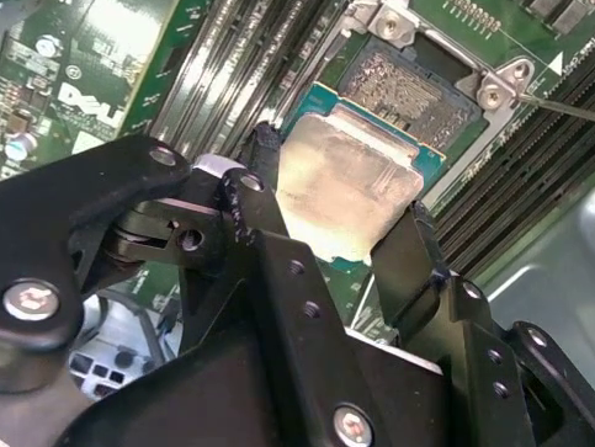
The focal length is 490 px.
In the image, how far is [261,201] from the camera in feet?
0.356

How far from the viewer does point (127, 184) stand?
91mm

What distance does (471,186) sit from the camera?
20.2 cm

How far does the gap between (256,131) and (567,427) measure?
0.342 ft

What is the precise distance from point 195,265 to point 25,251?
0.141 feet

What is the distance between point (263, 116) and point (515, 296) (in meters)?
0.137

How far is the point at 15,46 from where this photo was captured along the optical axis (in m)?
0.174

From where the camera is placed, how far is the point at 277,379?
68mm

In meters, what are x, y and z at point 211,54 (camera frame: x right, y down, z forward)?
(-0.030, -0.060, 0.172)

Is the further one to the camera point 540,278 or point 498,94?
point 540,278

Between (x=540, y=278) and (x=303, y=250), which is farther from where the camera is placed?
(x=540, y=278)

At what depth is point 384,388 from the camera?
81 millimetres

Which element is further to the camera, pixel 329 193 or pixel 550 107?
pixel 550 107

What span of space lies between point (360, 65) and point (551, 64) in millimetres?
69

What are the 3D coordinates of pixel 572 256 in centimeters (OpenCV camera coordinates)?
(11.4, 1.4, 20.0)

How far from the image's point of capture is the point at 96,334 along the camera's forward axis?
0.909ft

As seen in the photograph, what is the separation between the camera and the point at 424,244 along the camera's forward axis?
0.440 ft

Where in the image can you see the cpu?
(341, 184)
